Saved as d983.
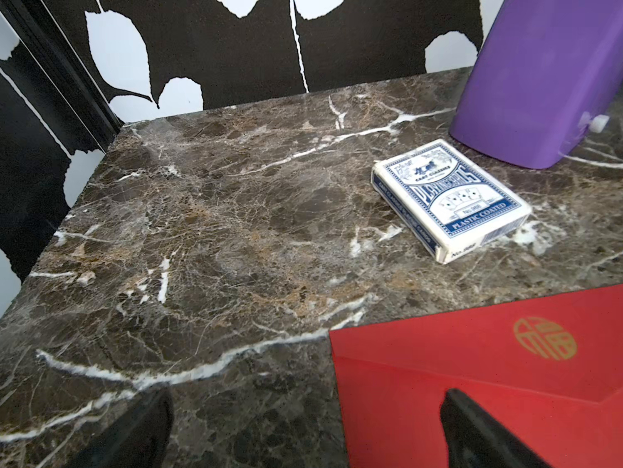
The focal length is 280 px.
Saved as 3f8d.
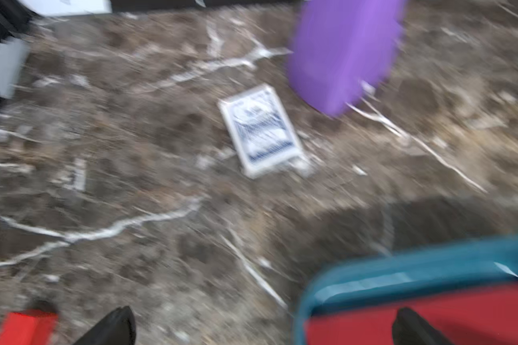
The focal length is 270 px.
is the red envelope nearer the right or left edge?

Right.

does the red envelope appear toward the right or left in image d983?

Right.

